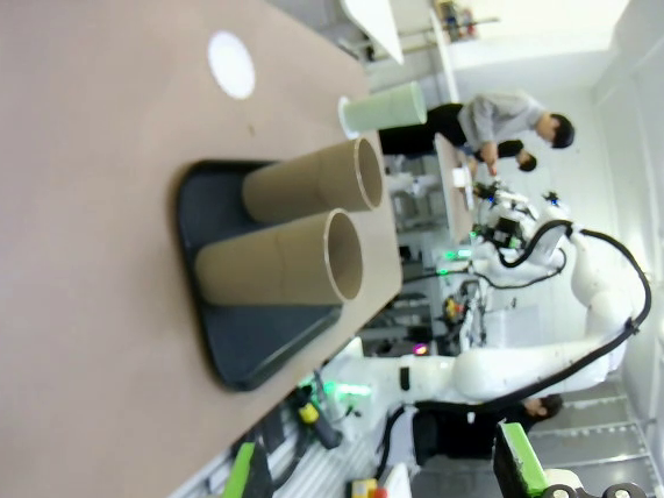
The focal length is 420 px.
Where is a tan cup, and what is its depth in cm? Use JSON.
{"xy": [341, 175], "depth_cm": 43.5}
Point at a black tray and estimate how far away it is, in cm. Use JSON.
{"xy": [250, 340], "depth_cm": 49.5}
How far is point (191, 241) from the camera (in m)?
0.417
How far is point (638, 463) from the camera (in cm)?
321.6
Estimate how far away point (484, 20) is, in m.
3.436
